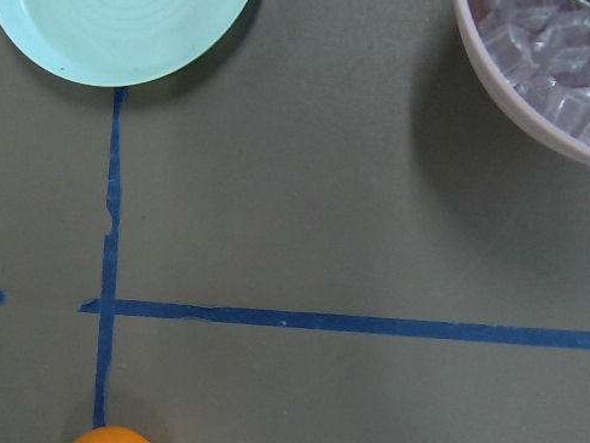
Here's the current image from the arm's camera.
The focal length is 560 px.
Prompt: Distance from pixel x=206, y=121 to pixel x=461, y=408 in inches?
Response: 9.0 in

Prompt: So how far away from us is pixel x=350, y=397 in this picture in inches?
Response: It's about 13.1 in away.

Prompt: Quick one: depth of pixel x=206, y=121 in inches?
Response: 13.8 in, roughly.

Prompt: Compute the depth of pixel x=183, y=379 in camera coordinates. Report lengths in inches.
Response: Around 13.5 in.

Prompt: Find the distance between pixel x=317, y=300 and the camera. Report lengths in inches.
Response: 13.2 in.

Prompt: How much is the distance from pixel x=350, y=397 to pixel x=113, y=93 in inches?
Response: I get 9.5 in.

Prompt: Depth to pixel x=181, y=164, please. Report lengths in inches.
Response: About 13.8 in from the camera.

